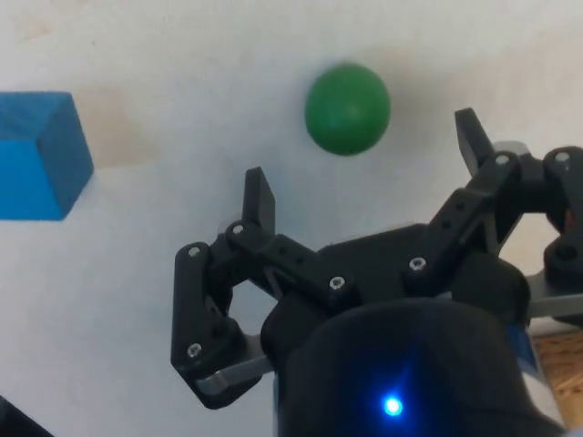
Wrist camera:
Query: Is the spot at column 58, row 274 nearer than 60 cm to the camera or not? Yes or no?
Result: Yes
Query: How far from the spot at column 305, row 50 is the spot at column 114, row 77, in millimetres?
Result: 102 mm
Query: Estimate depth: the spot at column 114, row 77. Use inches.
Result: 11.6 in
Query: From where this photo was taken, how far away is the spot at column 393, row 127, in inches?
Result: 12.0 in
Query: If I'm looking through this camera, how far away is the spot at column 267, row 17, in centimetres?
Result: 27.0 cm
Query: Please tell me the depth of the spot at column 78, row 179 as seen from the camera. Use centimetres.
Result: 30.9 cm
